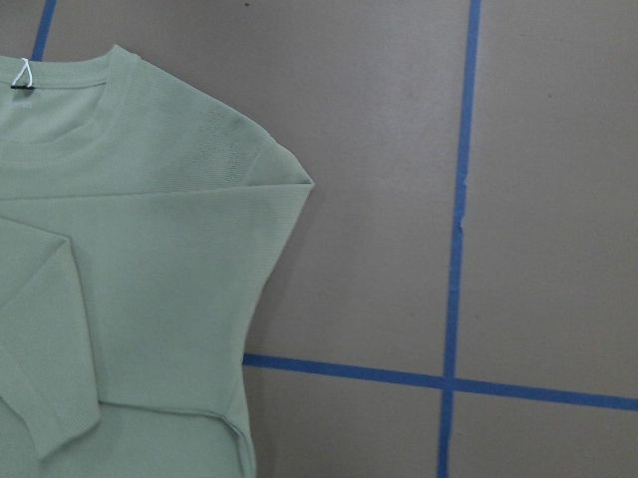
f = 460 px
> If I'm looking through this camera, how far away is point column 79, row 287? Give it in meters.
0.358 m
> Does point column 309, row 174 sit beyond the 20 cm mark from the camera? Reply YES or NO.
YES
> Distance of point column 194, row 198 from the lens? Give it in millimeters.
377 mm
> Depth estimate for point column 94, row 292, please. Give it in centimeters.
35.7 cm
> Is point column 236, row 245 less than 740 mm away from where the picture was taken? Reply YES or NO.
YES
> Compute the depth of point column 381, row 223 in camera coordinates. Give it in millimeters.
379 mm
